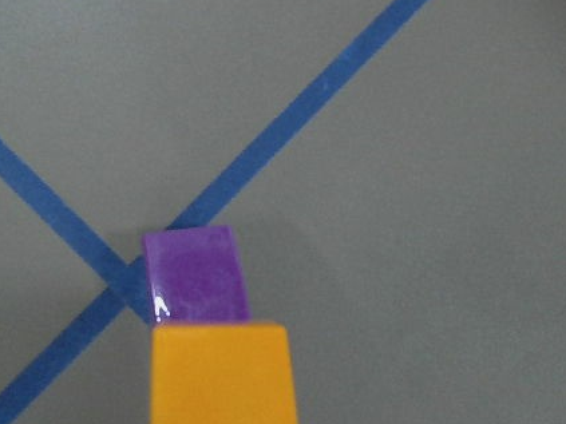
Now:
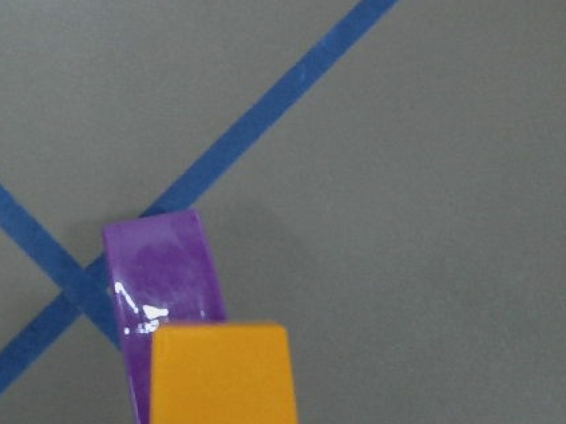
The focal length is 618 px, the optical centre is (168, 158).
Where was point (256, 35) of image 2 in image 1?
[282, 49]
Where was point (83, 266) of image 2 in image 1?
[127, 263]
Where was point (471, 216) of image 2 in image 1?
[483, 214]
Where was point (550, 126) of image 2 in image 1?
[556, 130]
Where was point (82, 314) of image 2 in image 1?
[126, 307]
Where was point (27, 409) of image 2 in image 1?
[78, 394]
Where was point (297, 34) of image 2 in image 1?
[320, 47]
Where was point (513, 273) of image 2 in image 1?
[522, 267]
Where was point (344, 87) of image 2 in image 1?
[364, 96]
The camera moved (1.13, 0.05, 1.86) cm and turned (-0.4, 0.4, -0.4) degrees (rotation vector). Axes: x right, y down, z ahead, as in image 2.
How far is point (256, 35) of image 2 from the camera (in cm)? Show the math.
Match in image 1: (282, 49)
Lens distortion: small
With the camera's turn undone = (282, 49) rotated by (0.4, -0.4, 0.4) degrees = (278, 45)
Parallax in x = 278 - 256 = 22 px
Pixels from centre = 278 - 168 = 110 px
Depth = (focal length * move right - pixels from centre * move ahead) / parallax = (618 * 1.13 - 110 * 1.86) / 22 = (698.34 - 204.6) / 22 = 493.74 / 22 = 22.4 cm
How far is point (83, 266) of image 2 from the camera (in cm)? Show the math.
Match in image 1: (127, 263)
Lens distortion: small
With the camera's turn undone = (127, 263) rotated by (0.4, -0.4, 0.4) degrees = (122, 258)
Parallax in x = 122 - 83 = 39 px
Pixels from centre = 122 - 168 = -46 px
Depth = (focal length * move right - pixels from centre * move ahead) / parallax = (618 * 1.13 - (-46) * 1.86) / 39 = (698.34 - (-85.56)) / 39 = 783.9 / 39 = 20.1 cm
